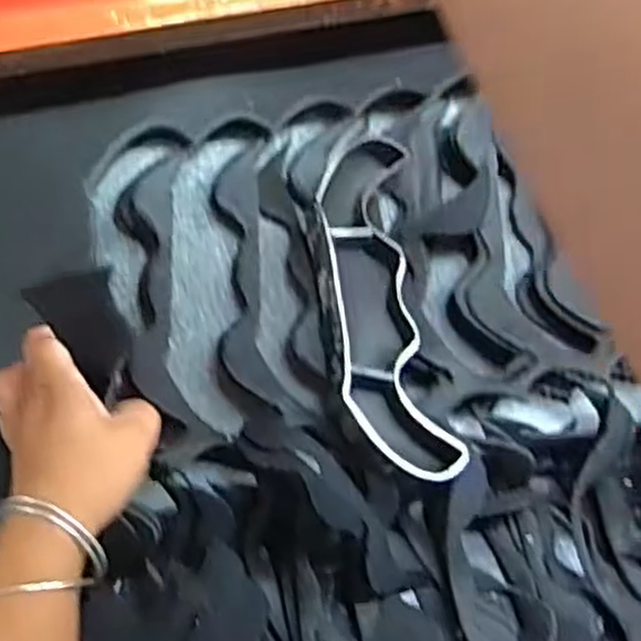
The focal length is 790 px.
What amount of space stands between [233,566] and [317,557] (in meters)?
0.054

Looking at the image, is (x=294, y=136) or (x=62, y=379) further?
(x=294, y=136)

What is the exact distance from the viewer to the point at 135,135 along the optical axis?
55.3 centimetres

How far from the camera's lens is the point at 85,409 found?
16.03 inches

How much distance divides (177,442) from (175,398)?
0.116ft

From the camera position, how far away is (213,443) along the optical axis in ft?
1.553

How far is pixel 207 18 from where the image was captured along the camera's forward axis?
51.9cm

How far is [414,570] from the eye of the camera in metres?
0.503

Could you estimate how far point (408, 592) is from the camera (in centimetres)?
51.0

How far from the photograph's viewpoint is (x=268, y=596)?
19.16 inches

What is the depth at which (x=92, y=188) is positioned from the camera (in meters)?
0.551

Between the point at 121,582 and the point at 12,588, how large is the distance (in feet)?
0.468

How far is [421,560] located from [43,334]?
27.8 centimetres

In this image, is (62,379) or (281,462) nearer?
(62,379)

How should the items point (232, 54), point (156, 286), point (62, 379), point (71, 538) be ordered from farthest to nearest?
point (232, 54) > point (156, 286) > point (62, 379) > point (71, 538)

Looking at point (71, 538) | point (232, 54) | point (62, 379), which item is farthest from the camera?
point (232, 54)

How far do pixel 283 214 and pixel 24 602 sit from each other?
1.034ft

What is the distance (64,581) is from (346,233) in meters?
0.273

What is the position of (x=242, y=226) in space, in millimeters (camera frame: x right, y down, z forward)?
(-55, -62, 543)

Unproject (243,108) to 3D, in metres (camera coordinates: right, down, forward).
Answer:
(-0.056, -0.143, 0.566)

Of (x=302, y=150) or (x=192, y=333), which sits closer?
(x=192, y=333)

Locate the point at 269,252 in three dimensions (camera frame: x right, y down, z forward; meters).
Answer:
(-0.037, -0.045, 0.552)

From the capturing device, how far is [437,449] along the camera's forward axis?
46.9cm
